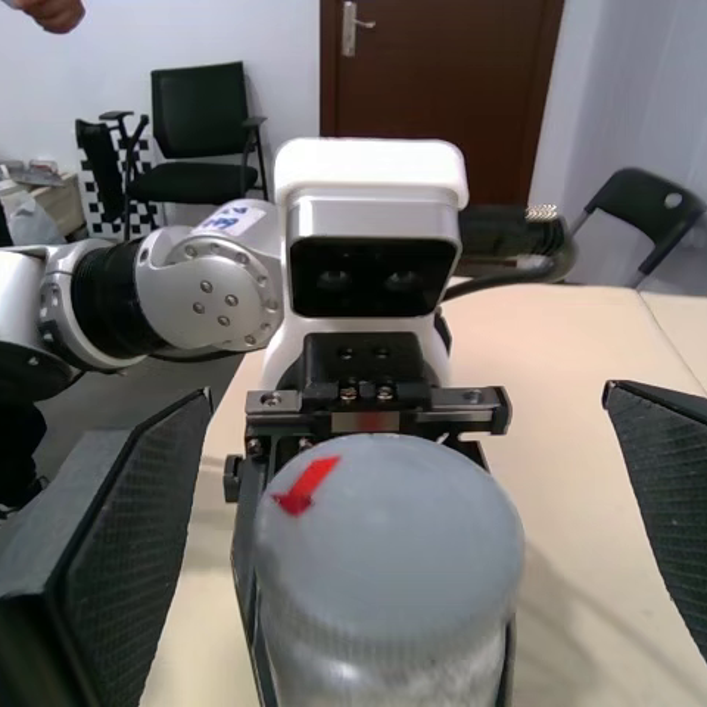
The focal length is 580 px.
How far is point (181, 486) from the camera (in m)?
0.090
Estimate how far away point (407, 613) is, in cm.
8.8
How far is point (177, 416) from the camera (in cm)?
8.9
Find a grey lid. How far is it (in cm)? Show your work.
Location: (402, 553)
Edge pixels: (257, 544), (523, 544)
Span in the image = 523 - 257 = 266 px
Actual span ≈ 4.7 cm
Depth = focal length × actual span / span in the image = 580 × 4.7 / 266 = 10.2 cm
